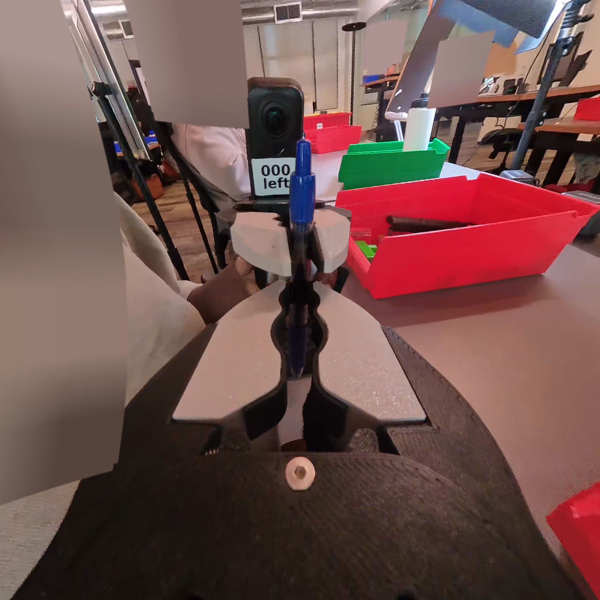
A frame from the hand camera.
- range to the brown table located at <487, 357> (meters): 0.28
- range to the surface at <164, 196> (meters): 4.12
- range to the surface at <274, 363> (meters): 0.08
